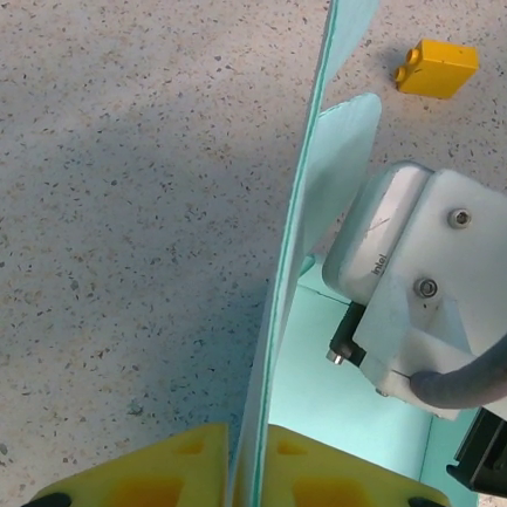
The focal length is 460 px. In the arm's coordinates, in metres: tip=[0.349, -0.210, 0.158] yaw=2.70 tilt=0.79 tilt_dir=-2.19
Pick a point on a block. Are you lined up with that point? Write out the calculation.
Block: pixel (437, 68)
Going straight down, the gripper lands at: (188, 432)
Offset right in the image ≈ 0.147 m
Offset up in the image ≈ 0.219 m
Image right, in the arm's axes = (cos(yaw), sin(yaw)) = (cos(2.70), sin(2.70)) = (-0.904, 0.427)
Image up, in the arm's axes = (-sin(yaw), cos(yaw)) = (-0.427, -0.904)
Move = offset right * image right + offset up * image up = 0.147 * (-0.904, 0.427) + 0.219 * (-0.427, -0.904) = (-0.226, -0.135) m
New position = tip + move = (0.349, -0.210) + (-0.226, -0.135) = (0.123, -0.345) m
Length of the move = sqrt((-0.226)^2 + (-0.135)^2) = 0.263 m
Lined up (within 0.02 m)? 0.263 >= 0.02, so no
